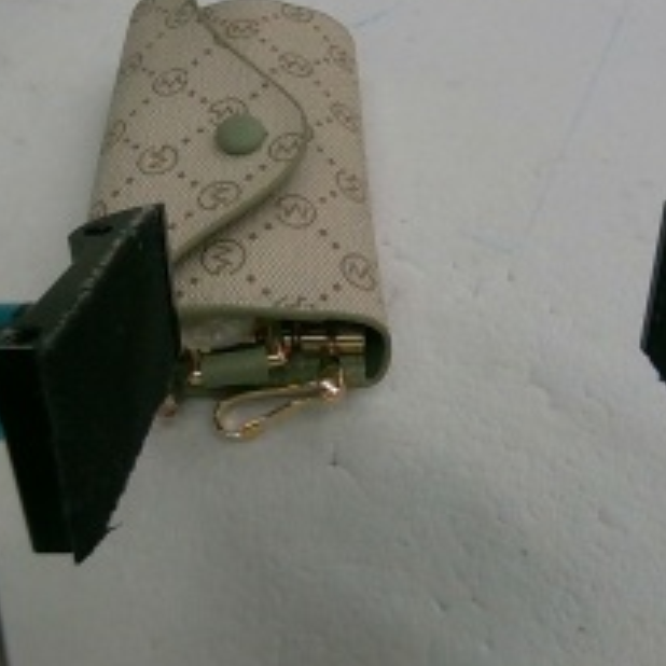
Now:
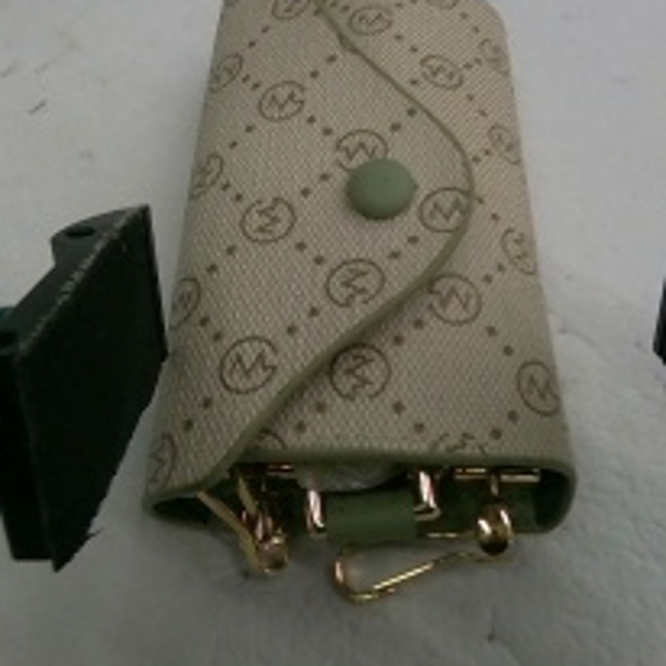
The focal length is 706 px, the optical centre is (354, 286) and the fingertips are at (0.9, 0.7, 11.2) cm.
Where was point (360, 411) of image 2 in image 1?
[223, 282]
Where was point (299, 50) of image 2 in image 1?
[184, 47]
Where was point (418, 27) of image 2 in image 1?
[279, 34]
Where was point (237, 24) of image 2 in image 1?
[139, 33]
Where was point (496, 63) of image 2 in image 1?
[341, 62]
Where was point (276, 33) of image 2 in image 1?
[167, 37]
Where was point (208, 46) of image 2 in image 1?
[117, 58]
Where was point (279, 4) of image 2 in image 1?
[171, 17]
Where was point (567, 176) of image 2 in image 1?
[405, 151]
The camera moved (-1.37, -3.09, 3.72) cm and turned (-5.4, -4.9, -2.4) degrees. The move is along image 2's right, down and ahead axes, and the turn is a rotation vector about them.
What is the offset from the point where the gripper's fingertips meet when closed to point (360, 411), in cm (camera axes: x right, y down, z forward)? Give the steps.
In image 1: (223, 282)
Lens distortion: small
With the camera's turn undone = (223, 282) rotated by (5.4, 4.9, 2.4) degrees = (286, 211)
Parallax in y = 211 - 411 = -200 px
Pixels from centre = 211 - 286 = -75 px
Depth = (focal length × move down - pixels from centre × move ahead) / parallax = (706 × (-3.09) - (-75) × 3.72) / (-200) = (-2181.54 - (-279)) / (-200) = -1902.54 / (-200) = 9.5 cm
Right of the camera = (x - centre x) × depth / focal length = (360 - 354) × 9.5 / 706 = 0.1 cm
Down from the camera = (y - centre y) × depth / focal length = (411 - 286) × 9.5 / 706 = 1.7 cm
From the fingertips = (right, down, depth) - fingertips = (0.1, 1.7, 9.5) - (0.9, 0.7, 11.2) = (-0.8, 1.0, -1.7) cm
If I closed now, would that point be between the fingertips? yes
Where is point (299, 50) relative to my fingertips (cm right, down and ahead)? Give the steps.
In image 1: (184, 47)
Lens distortion: small
With the camera's turn undone = (184, 47) rotated by (5.4, 4.9, 2.4) degrees = (253, -31)
Parallax in y = -31 - 50 = -81 px
Pixels from centre = -31 - 286 = -317 px
Depth = (focal length × move down - pixels from centre × move ahead) / parallax = (706 × (-3.09) - (-317) × 3.72) / (-81) = (-2181.54 - (-1179.24)) / (-81) = -1002.3 / (-81) = 12.4 cm
Right of the camera = (x - centre x) × depth / focal length = (299 - 354) × 12.4 / 706 = -1.0 cm
Down from the camera = (y - centre y) × depth / focal length = (50 - 286) × 12.4 / 706 = -4.1 cm
From the fingertips = (right, down, depth) - fingertips = (-1.0, -4.1, 12.4) - (0.9, 0.7, 11.2) = (-1.9, -4.8, 1.2) cm
If I closed now, would that point be between the fingertips? no
